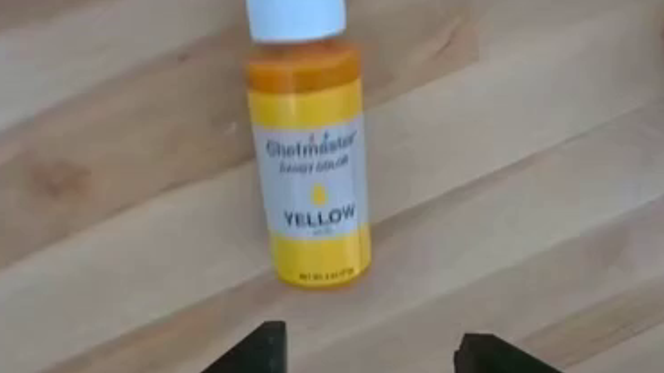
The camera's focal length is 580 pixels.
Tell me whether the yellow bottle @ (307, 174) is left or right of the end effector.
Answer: left
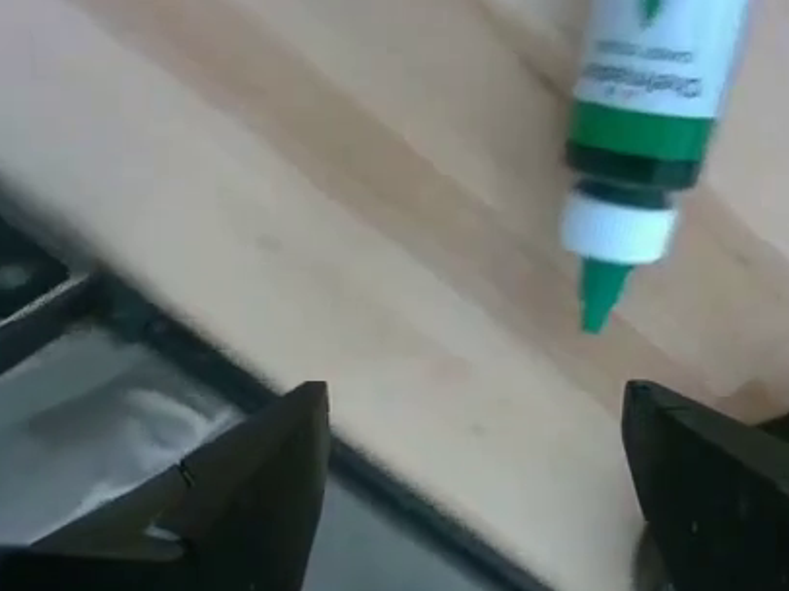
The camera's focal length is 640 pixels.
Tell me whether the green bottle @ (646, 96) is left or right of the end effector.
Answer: right
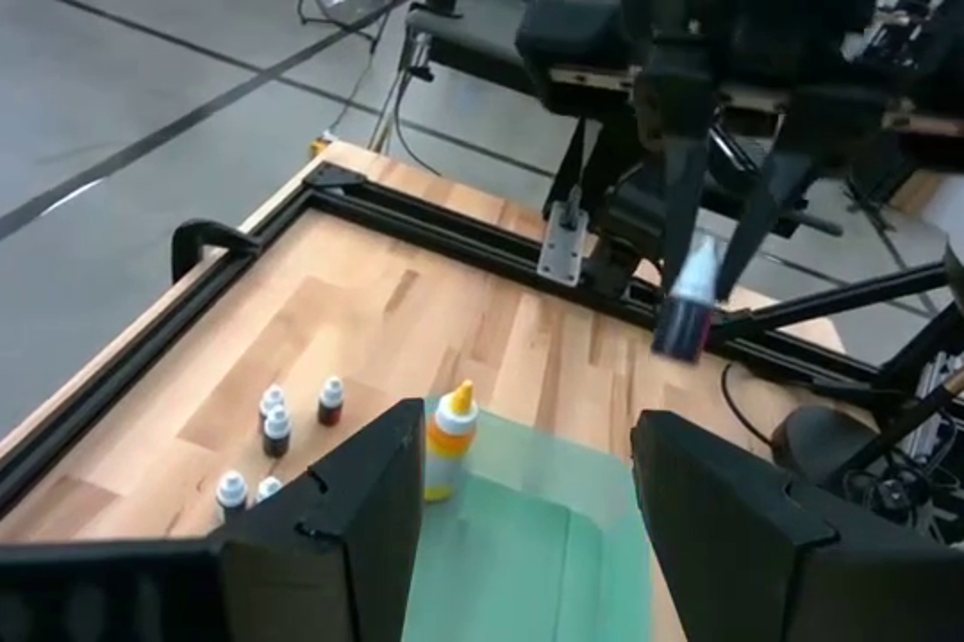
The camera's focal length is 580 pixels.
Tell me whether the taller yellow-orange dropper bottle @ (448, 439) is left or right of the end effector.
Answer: left
